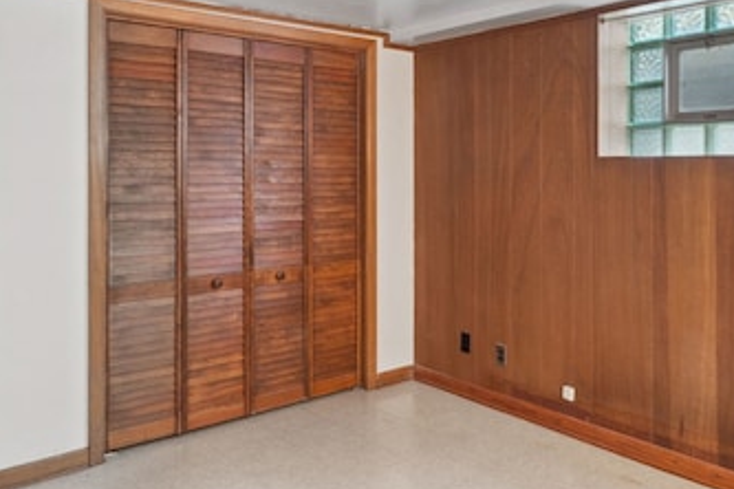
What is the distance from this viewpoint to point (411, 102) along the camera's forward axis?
14.7 ft

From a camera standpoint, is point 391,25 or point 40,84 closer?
point 40,84

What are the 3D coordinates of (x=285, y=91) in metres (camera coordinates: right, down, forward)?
(-0.47, -0.90, 3.94)

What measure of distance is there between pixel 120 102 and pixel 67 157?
382 mm

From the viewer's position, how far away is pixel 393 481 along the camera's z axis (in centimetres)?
317

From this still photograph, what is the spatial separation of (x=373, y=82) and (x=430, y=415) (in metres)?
2.05

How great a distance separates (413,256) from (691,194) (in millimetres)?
1917

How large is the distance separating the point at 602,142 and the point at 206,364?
2.39m

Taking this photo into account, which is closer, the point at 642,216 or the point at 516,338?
the point at 642,216

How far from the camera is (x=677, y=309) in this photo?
10.5ft

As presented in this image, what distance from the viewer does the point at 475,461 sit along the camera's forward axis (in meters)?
3.38

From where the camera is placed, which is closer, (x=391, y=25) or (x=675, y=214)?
(x=675, y=214)

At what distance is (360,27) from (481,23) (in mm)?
810

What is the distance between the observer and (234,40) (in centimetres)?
371

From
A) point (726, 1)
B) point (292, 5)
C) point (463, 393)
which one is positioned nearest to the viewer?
point (726, 1)

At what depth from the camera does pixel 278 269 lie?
4.02 metres

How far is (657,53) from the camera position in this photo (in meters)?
3.28

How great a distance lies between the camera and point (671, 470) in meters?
3.23

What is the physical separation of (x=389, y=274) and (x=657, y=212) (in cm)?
180

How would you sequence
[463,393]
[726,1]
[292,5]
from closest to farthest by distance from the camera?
[726,1] < [292,5] < [463,393]

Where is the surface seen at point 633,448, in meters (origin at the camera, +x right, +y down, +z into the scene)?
(1.30, 0.98, 3.38)

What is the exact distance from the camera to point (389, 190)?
4.42 meters

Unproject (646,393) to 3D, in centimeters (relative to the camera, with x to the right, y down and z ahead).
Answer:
(137, 72, 336)
